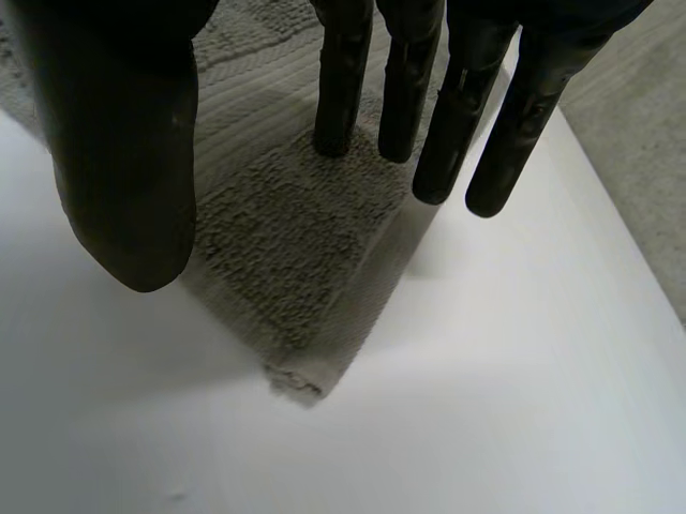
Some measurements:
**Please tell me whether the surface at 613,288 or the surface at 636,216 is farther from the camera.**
I think the surface at 636,216.

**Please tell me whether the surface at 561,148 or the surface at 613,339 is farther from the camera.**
I think the surface at 561,148.

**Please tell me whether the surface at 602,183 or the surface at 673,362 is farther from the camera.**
I think the surface at 602,183.

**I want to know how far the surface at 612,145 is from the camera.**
The surface at 612,145 sits about 0.518 metres away.

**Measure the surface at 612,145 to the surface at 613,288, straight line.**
Close to 0.258 metres.

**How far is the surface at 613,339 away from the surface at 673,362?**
The distance is about 0.132 metres.

